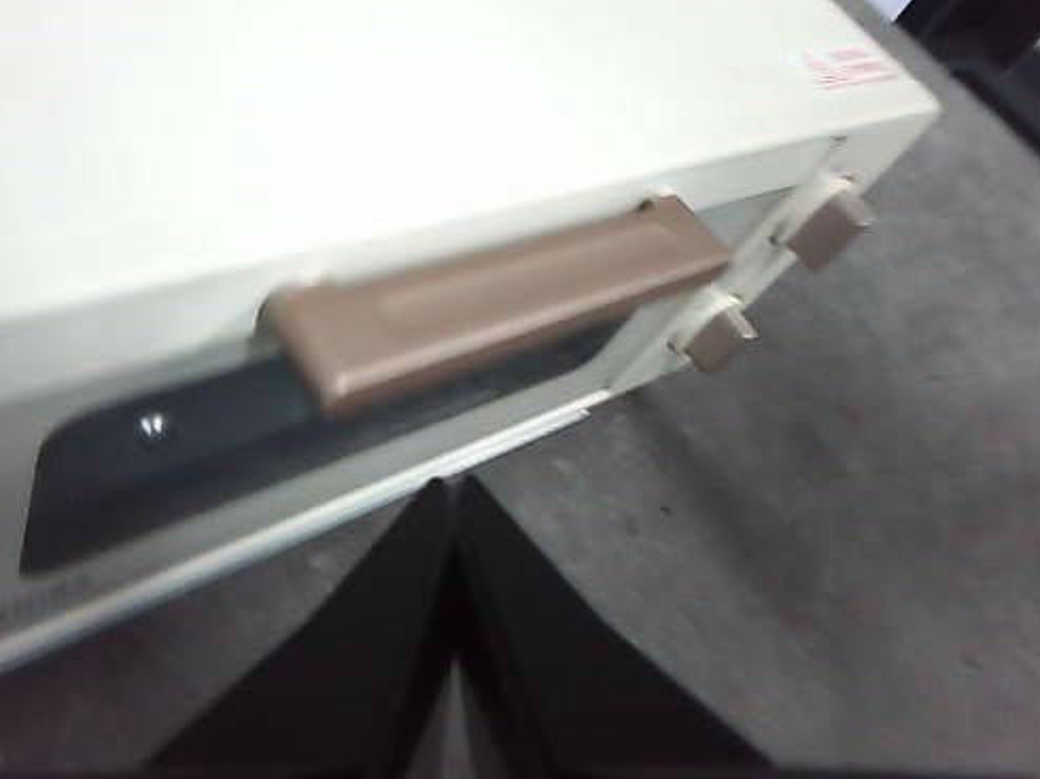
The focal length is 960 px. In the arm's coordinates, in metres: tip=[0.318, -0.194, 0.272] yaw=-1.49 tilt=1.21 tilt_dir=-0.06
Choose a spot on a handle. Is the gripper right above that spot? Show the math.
Handle: at (366, 342)
Where the gripper would land: (373, 647)
Offset right in the image: about -0.004 m
Offset up in the image: about 0.069 m
Image right, in the arm's axes = (cos(yaw), sin(yaw)) = (cos(-1.49), sin(-1.49)) = (0.081, -0.997)
Image up, in the arm's axes = (-sin(yaw), cos(yaw)) = (0.997, 0.081)
Move = offset right * image right + offset up * image up = -0.004 * (0.081, -0.997) + 0.069 * (0.997, 0.081) = (0.068, 0.010) m
New position = tip + move = (0.318, -0.194) + (0.068, 0.010) = (0.386, -0.184) m
Length of the move = sqrt(0.068^2 + 0.010^2) = 0.069 m
Lined up (within 0.02 m)? 0.069 >= 0.02, so no
